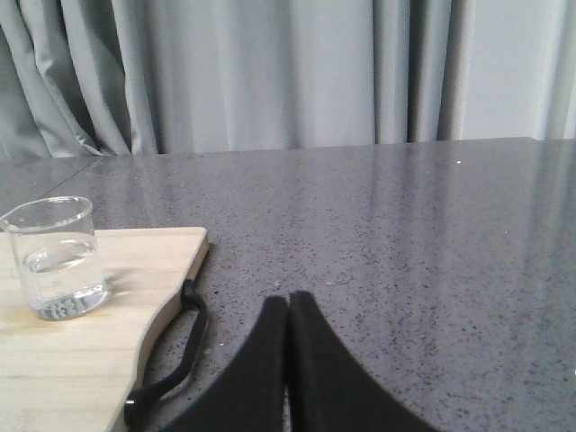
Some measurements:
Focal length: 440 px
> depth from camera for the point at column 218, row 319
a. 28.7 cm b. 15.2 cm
a
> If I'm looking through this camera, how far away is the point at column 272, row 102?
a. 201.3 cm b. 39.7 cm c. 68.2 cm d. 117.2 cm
c
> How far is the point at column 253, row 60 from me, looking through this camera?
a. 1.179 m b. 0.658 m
b
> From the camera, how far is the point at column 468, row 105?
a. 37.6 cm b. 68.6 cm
b
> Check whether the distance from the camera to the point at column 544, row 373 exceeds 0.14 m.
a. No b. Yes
b
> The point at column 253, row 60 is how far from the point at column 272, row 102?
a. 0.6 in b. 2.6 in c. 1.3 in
b
